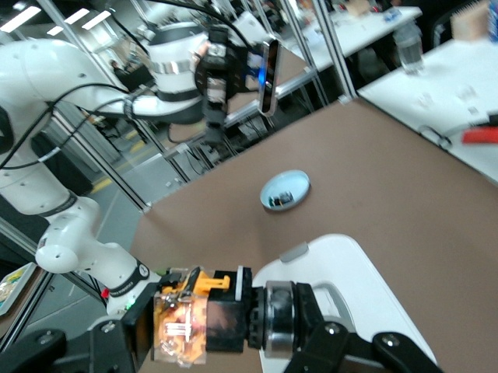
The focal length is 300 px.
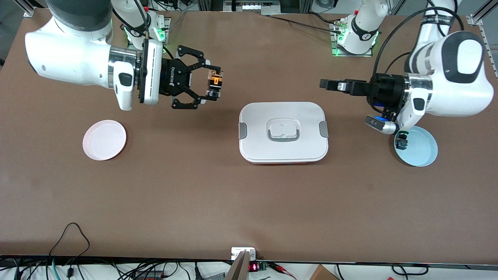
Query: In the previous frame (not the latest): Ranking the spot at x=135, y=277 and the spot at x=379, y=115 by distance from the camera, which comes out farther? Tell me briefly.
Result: It's the spot at x=379, y=115.
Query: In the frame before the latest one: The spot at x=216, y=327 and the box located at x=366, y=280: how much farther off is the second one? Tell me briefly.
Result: About 14.9 inches further away.
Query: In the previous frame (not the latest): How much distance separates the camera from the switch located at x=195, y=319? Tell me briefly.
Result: Approximately 5.2 inches.
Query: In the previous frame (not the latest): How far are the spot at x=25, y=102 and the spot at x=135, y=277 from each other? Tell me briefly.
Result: Roughly 21.9 inches in a straight line.
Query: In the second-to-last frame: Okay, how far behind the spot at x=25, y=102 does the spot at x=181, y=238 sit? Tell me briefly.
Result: by 24.8 inches
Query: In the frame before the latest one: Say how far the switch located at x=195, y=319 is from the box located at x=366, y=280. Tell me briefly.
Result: Best guess: 17.7 inches.
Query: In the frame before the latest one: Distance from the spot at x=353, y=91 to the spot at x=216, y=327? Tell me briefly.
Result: Roughly 56.4 inches.
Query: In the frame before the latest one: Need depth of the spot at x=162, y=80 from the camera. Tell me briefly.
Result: Maybe 19.2 inches.
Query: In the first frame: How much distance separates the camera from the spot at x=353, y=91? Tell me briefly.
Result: 54.3 inches, roughly.
